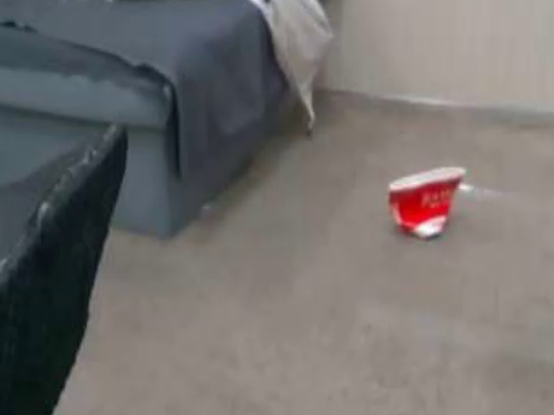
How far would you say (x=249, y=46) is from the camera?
3.801 ft

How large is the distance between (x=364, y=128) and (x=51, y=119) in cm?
72.2

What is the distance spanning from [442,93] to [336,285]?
0.781m

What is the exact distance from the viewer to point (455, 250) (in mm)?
1014

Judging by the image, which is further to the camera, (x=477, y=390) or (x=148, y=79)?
(x=148, y=79)

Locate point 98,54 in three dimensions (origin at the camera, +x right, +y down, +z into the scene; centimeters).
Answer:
(-28.8, -18.7, 96.4)

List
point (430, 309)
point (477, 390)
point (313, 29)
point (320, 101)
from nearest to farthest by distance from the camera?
point (477, 390) < point (430, 309) < point (313, 29) < point (320, 101)

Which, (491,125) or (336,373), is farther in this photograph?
(491,125)

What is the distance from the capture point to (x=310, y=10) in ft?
4.315

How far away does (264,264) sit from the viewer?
0.987 m

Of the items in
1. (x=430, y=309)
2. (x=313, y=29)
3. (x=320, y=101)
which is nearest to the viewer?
(x=430, y=309)

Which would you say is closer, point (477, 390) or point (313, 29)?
point (477, 390)

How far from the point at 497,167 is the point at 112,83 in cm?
80.3

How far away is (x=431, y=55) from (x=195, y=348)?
3.250 ft

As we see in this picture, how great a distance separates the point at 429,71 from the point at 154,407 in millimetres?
1087

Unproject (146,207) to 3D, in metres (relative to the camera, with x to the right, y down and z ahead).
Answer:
(-0.222, -0.002, 1.034)

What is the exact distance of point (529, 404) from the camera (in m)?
0.733

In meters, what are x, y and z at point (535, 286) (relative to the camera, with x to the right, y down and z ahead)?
(0.411, 0.094, 0.929)

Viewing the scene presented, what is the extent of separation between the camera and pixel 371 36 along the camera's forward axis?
1571 millimetres

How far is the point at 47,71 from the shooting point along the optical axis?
1.009 m

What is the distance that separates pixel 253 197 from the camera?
117.9 centimetres

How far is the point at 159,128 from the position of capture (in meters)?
0.957

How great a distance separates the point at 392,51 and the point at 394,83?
0.068 metres
